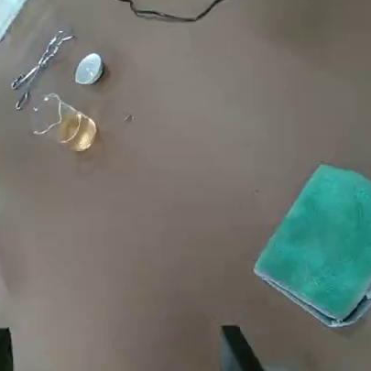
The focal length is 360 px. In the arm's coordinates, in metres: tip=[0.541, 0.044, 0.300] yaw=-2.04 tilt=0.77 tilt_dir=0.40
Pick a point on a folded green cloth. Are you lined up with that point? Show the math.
Folded green cloth: pixel (339, 242)
Spot straight below the gripper: (299, 328)
Error right in the image ≈ 0.057 m
Error up in the image ≈ 0.085 m
Image right, in the arm's axes = (cos(yaw), sin(yaw)) = (cos(-2.04), sin(-2.04)) = (-0.452, -0.892)
Image up, in the arm's axes = (-sin(yaw), cos(yaw)) = (0.892, -0.452)
Move = error right × image right + error up × image up = 0.057 × (-0.452, -0.892) + 0.085 × (0.892, -0.452) = (0.050, -0.089) m
Goal = tip + move = (0.541, 0.044) + (0.050, -0.089) = (0.591, -0.045) m
Distance to move = √(0.050² + (-0.089)²) = 0.102 m
Lined up (within 0.02 m)? 0.102 ≥ 0.02, so no
